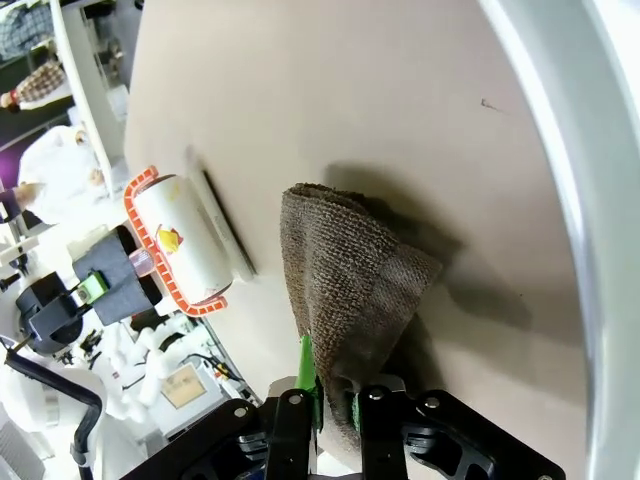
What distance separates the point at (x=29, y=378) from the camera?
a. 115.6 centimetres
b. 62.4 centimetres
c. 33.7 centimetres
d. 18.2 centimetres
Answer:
c
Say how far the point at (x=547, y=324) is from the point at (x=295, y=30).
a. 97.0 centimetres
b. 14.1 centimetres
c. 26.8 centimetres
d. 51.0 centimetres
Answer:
b
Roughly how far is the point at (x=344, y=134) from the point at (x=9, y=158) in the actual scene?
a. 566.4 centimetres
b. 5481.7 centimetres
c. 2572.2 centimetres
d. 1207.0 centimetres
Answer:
a
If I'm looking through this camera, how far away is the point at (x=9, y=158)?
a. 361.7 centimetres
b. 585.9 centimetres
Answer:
a
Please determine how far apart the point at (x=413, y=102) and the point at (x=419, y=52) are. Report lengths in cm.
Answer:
1.6 centimetres
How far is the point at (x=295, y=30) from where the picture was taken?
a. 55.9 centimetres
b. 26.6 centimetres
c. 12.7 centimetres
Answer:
c
